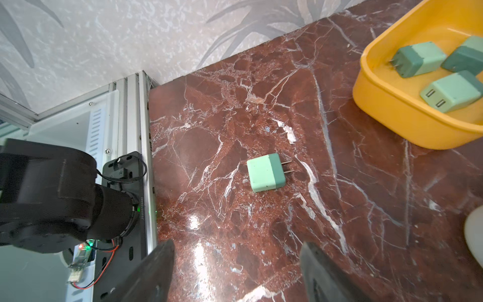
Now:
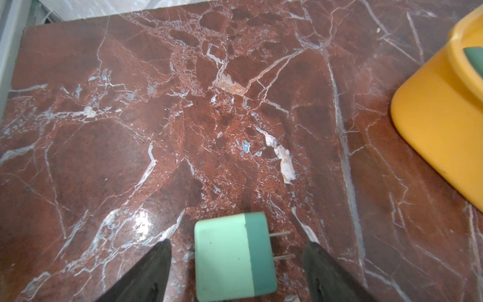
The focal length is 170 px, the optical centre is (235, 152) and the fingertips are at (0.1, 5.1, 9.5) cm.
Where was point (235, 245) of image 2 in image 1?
[265, 165]
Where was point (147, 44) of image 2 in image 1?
[207, 86]
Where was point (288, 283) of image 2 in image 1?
[294, 187]
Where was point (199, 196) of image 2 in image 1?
[246, 155]
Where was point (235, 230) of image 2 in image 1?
[264, 160]
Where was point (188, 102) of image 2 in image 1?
[234, 112]
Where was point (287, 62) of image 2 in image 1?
[287, 79]
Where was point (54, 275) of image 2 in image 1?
[188, 193]
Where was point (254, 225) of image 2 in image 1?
[273, 157]
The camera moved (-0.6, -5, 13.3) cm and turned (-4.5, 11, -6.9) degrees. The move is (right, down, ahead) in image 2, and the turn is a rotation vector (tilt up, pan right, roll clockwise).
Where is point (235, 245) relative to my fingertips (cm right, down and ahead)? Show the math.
In image 1: (265, 165)
Lens distortion: small
With the camera's turn undone = (265, 165) rotated by (4.5, -11, 6.9) degrees = (231, 153)
Shift in y = 153 - 245 = -92 px
Pixels from centre = 153 - 152 = 1 px
Depth = (focal length * move down - pixels from centre * move ahead) / shift = (170 * (-5) - 1 * 13.3) / (-92) = (-850 - 13.3) / (-92) = -863.3 / (-92) = 9.4 cm
Right of the camera ≈ 0.0 cm
Down from the camera ≈ 4.8 cm
From the fingertips = (right, down, depth) - fingertips = (0.0, 4.8, 9.4) - (0.1, 5.1, 9.5) = (-0.1, -0.3, -0.1) cm
Is that point where the fingertips would close? yes
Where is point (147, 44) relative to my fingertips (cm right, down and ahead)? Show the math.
In image 1: (207, 86)
Lens distortion: small
With the camera's turn undone = (207, 86) rotated by (4.5, -11, 6.9) degrees = (180, 61)
Shift in x = 180 - 147 = 33 px
Pixels from centre = 180 - 235 = -55 px
Depth = (focal length * move right - pixels from centre * move ahead) / shift = (170 * (-0.6) - (-55) * 13.3) / 33 = (-102 - (-731.5)) / 33 = 629.5 / 33 = 19.1 cm
Right of the camera ≈ -10.0 cm
Down from the camera ≈ -11.3 cm
From the fingertips = (right, down, depth) - fingertips = (-10.0, -11.3, 19.1) - (0.1, 5.1, 9.5) = (-10.1, -16.4, 9.6) cm
Is that point where the fingertips would close? no
